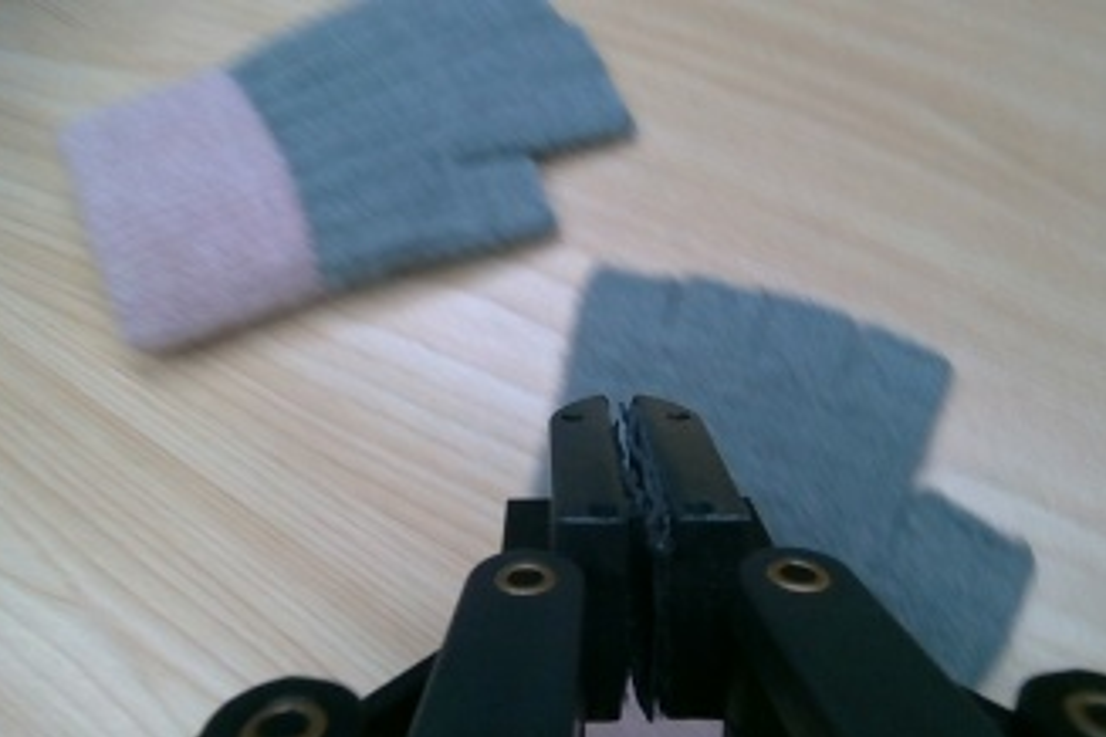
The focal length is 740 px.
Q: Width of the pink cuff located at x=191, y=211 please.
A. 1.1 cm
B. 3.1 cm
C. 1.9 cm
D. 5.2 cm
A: D. 5.2 cm
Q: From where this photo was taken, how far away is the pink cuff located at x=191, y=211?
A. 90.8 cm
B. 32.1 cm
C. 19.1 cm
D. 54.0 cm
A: C. 19.1 cm
